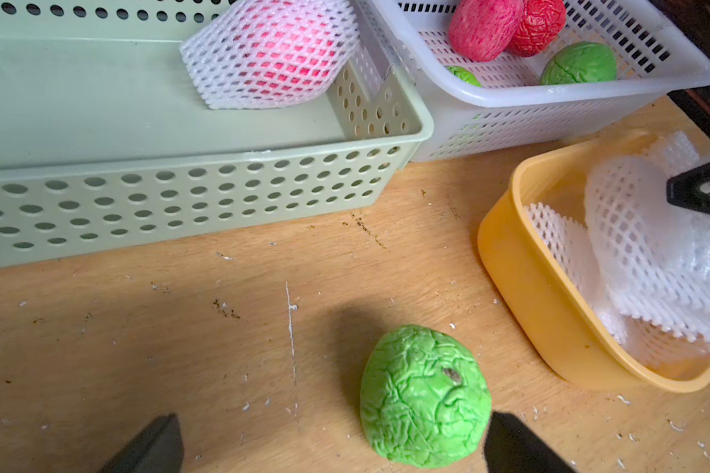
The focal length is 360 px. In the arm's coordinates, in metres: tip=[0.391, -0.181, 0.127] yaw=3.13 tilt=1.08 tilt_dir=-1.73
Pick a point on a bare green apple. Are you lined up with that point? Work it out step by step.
Bare green apple: pixel (424, 398)
Spot straight below the gripper: (268, 460)
Offset right in the picture: about 0.063 m
Offset up in the picture: about 0.022 m
Picture right, in the arm's axes = (cos(yaw), sin(yaw)) = (cos(3.13), sin(3.13)) = (-1.000, 0.012)
Picture up, in the arm's axes = (-sin(yaw), cos(yaw)) = (-0.012, -1.000)
Move = offset right * picture right + offset up * picture up = 0.063 * (-1.000, 0.012) + 0.022 * (-0.012, -1.000) = (-0.063, -0.021) m
Goal = tip + move = (0.391, -0.181) + (-0.063, -0.021) = (0.328, -0.202) m
Distance to move = sqrt((-0.063)^2 + (-0.021)^2) = 0.066 m
Lined up (within 0.02 m)? 0.066 >= 0.02, so no
